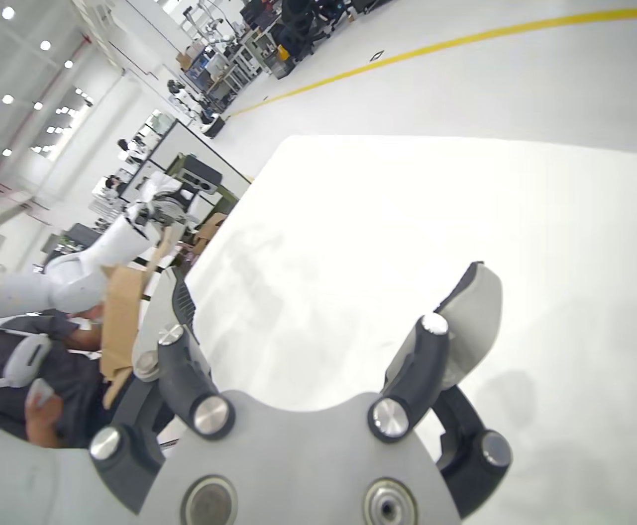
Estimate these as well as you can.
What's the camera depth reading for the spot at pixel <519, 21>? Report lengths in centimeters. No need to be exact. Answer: approx. 116 cm
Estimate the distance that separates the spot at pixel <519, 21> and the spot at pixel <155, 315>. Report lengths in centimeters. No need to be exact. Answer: approx. 213 cm
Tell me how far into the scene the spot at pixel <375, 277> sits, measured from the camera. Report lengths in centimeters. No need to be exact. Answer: approx. 32 cm
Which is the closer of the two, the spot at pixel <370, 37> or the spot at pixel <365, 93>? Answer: the spot at pixel <365, 93>
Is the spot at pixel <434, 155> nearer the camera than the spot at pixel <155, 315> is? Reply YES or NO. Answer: NO
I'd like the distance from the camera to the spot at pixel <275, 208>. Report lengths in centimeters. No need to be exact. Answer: approx. 59 cm
